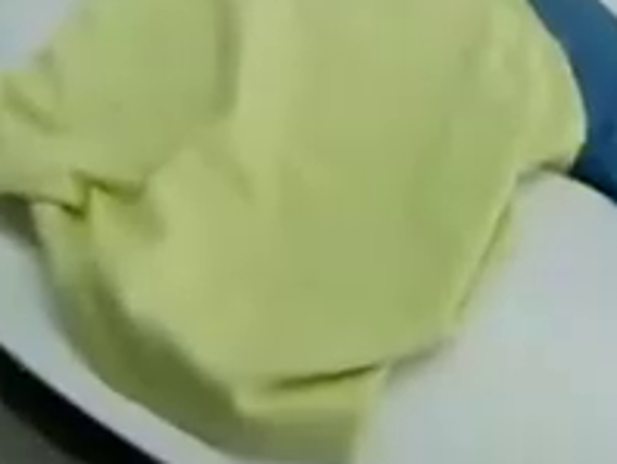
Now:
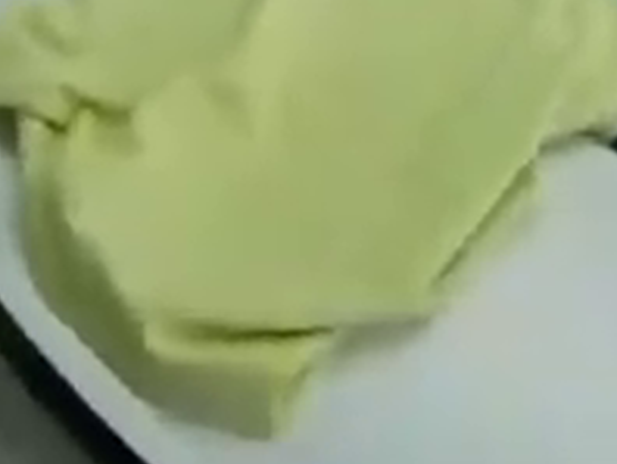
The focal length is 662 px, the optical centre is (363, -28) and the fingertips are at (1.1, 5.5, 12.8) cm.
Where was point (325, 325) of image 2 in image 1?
[372, 363]
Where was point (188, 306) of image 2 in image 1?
[261, 366]
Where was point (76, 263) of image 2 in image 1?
[138, 342]
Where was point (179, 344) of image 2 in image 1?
[262, 400]
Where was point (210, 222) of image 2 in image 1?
[253, 287]
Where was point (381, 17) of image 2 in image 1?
[346, 73]
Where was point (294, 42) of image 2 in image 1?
[277, 105]
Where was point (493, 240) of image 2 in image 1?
[489, 270]
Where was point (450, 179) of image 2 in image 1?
[444, 222]
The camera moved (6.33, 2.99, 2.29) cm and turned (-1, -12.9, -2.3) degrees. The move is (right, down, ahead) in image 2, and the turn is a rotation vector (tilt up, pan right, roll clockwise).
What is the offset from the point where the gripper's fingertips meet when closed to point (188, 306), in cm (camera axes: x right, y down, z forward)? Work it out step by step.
In image 1: (261, 366)
Lens distortion: large, but it has little effect on this depth
Without the rotation = (261, 366) rotated by (1, 12.9, 2.3) degrees = (396, 345)
Shift in x = 396 − 188 = 208 px
Pixels from centre = 396 − 363 = 33 px
Depth = (focal length × move right − pixels from centre × move ahead) / shift = (662 × 6.33 − 33 × 2.29) / 208 = (4190.46 − 75.57) / 208 = 4114.89 / 208 = 19.8 cm
Right of the camera ≈ -5.9 cm
Down from the camera ≈ 11.3 cm
From the fingertips = (right, down, depth) − fingertips = (-5.9, 11.3, 19.8) − (1.1, 5.5, 12.8) = (-7.0, 5.8, 7.0) cm
Would closing now pinch that exact spot? no
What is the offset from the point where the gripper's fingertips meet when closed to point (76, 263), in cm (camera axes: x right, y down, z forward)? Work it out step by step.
In image 1: (138, 342)
Lens distortion: large, but it has little effect on this depth
Without the rotation = (138, 342) rotated by (1, 12.9, 2.3) degrees = (283, 303)
Shift in x = 283 − 76 = 207 px
Pixels from centre = 283 − 363 = -80 px
Depth = (focal length × move right − pixels from centre × move ahead) / shift = (662 × 6.33 − (-80) × 2.29) / 207 = (4190.46 − (-183.2)) / 207 = 4373.66 / 207 = 21.1 cm
Right of the camera ≈ -10.6 cm
Down from the camera ≈ 10.8 cm
From the fingertips = (right, down, depth) − fingertips = (-10.6, 10.8, 21.1) − (1.1, 5.5, 12.8) = (-11.7, 5.3, 8.3) cm
Would closing now pinch that exact spot? no
